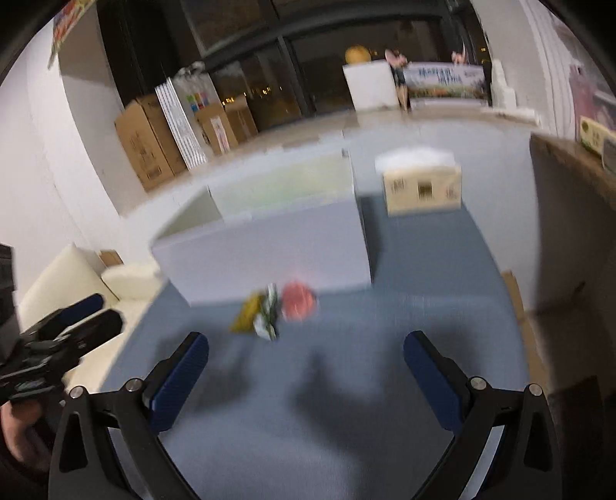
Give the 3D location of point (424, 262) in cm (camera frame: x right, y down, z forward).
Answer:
(15.1, -0.4, 27.2)

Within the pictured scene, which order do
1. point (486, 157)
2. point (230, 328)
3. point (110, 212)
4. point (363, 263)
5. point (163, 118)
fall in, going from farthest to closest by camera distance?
point (110, 212) → point (163, 118) → point (486, 157) → point (230, 328) → point (363, 263)

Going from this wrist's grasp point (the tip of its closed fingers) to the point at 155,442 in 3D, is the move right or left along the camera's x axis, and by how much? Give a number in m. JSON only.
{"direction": "left", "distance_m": 0.040}

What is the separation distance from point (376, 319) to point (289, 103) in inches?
39.59

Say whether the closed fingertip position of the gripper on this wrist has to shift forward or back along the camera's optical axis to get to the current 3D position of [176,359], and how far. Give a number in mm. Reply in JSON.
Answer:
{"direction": "back", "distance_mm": 51}

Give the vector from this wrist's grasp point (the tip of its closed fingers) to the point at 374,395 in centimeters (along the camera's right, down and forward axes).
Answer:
(5.9, 7.5, 4.5)

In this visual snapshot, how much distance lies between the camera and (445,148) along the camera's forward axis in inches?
15.42

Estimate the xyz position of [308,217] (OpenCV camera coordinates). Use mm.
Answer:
(4, -46, 220)

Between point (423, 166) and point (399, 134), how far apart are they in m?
0.161

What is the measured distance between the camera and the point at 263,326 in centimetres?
25.0

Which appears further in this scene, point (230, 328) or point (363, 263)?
point (230, 328)

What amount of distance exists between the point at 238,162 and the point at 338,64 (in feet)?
2.211

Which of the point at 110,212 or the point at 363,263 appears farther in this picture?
the point at 110,212

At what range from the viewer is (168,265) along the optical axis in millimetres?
295

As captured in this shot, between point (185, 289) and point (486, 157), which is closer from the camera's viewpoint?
point (185, 289)

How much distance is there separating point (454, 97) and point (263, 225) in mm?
771

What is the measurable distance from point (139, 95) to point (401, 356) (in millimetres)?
1492

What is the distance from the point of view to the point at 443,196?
0.322 m

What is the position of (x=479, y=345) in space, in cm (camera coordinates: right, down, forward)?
(16.6, 7.5, 16.8)

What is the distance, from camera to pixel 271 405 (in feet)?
0.637

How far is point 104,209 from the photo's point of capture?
2.421ft

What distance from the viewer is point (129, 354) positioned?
29.3 centimetres

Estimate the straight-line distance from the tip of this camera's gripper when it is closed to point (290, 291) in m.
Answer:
0.138

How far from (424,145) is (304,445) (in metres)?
0.534

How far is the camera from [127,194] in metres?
0.780

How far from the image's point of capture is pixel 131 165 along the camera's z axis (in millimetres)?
778

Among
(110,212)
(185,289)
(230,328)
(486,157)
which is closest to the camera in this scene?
(230,328)
